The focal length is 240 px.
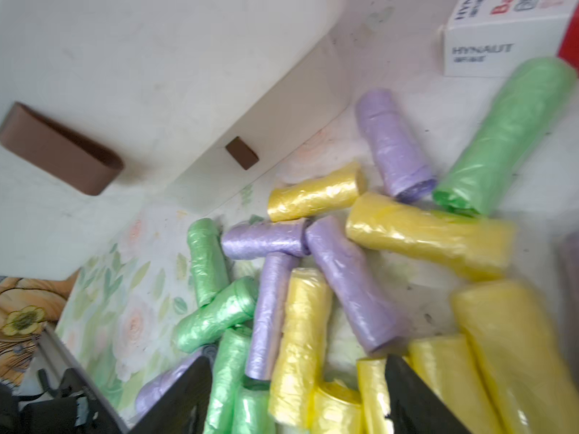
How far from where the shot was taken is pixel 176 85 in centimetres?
10.7

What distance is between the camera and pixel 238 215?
12.50 inches

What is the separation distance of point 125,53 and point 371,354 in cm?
20.1

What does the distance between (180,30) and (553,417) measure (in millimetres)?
232

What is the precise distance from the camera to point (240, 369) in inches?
8.39

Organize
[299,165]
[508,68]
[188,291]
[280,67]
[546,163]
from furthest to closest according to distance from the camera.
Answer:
[188,291] → [299,165] → [508,68] → [546,163] → [280,67]

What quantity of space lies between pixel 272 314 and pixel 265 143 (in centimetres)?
17.1

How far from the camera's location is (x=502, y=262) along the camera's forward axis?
137 millimetres

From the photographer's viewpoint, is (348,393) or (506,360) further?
(348,393)

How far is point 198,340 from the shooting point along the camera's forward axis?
0.248 meters

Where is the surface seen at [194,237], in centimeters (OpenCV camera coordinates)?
(-11.4, 2.4, 29.8)

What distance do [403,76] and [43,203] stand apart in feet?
0.994

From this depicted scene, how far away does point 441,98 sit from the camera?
0.729 feet

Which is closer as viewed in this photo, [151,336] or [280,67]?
[280,67]

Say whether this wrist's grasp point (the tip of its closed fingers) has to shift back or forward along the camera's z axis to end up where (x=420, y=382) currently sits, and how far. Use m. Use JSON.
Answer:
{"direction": "back", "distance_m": 0.020}

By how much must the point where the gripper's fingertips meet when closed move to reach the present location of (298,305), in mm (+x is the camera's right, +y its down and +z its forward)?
(3, 14, 103)

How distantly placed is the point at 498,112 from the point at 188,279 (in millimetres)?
357

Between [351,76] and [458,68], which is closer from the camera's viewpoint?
[458,68]

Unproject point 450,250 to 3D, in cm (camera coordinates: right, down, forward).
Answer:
(10.4, 2.1, 15.3)

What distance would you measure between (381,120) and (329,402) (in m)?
0.211

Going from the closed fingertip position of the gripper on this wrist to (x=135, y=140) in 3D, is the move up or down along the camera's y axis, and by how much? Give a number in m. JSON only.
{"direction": "up", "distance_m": 0.087}

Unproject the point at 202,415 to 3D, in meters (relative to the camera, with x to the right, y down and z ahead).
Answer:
(-0.031, 0.065, 0.084)

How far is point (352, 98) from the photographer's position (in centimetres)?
28.1

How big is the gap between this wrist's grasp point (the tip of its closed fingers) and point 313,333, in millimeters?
102

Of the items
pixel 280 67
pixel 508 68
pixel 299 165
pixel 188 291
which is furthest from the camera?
pixel 188 291

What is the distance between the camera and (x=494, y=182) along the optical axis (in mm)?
154

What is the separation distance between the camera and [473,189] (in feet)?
0.512
